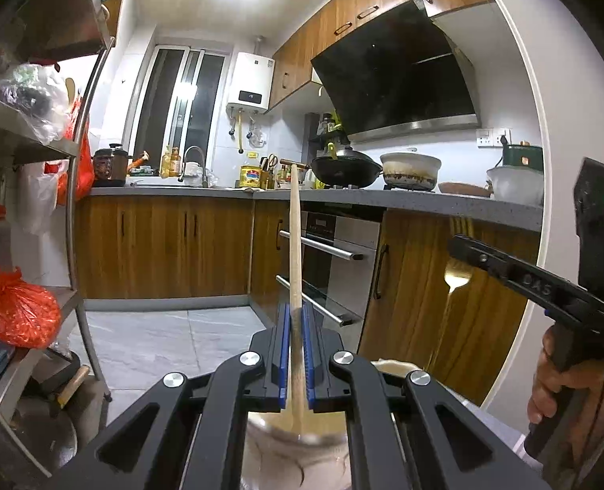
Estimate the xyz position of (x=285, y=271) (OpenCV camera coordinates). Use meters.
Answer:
(-0.076, 0.125, 1.133)

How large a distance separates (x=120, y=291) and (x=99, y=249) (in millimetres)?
292

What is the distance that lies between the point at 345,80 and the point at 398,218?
1.05m

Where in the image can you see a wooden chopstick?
[295, 238]

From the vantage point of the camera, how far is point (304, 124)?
1914mm

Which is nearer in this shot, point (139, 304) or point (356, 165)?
point (356, 165)

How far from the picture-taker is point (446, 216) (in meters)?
0.46

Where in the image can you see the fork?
[458,274]

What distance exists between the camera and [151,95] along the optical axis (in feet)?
5.10

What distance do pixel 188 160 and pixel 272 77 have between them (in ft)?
3.35

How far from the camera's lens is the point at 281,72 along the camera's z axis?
1.63m

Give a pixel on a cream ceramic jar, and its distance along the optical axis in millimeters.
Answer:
[297, 456], 84 millimeters

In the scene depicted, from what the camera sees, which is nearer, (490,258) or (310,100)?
(490,258)

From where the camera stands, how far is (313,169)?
118.2 centimetres

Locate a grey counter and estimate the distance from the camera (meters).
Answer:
[416,202], 0.498 meters

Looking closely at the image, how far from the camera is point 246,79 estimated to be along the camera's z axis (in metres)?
1.67

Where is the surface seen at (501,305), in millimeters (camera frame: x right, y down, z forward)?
(378, 110, 336)

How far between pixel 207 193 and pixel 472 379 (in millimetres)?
1482

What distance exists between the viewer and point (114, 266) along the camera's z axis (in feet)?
3.75

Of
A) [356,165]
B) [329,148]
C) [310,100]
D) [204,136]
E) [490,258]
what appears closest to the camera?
[490,258]

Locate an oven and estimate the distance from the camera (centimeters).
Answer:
(329, 262), 83.6 centimeters

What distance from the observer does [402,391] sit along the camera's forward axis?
64 mm

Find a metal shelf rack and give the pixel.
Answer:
[70, 216]
